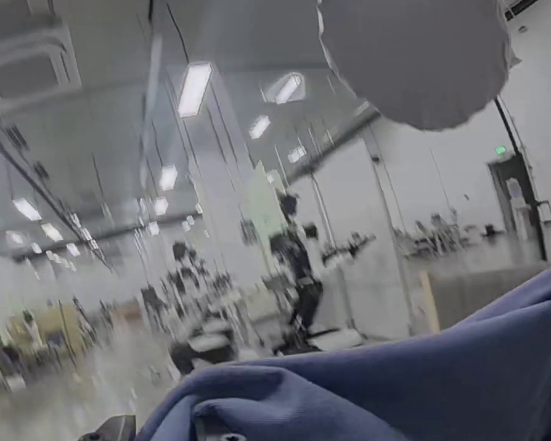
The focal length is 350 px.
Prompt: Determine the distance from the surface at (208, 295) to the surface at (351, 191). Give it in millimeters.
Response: My estimate is 2087 mm.

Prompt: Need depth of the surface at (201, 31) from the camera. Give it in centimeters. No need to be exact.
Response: Approximately 576 cm.

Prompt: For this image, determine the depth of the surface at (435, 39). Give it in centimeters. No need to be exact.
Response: 120 cm, roughly.

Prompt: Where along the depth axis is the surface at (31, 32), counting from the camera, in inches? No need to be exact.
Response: 88 in or so.

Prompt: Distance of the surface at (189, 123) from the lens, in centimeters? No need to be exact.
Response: 674 cm from the camera.

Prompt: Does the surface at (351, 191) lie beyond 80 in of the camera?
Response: Yes

